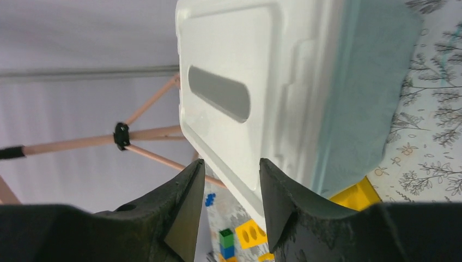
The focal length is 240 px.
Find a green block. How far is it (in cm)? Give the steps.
Pixel: (226, 237)
Opposite edges: (226, 229), (227, 247)
Span in pixels = √((227 − 226)² + (247 − 229)²) = 18 px
Real span ≈ 4.8 cm
Depth = focal length × real span ÷ span in pixels = 240 × 4.8 ÷ 18 = 64.0 cm
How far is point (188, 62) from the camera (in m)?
0.328
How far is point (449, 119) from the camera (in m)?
0.209
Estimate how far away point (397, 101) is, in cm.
24.0
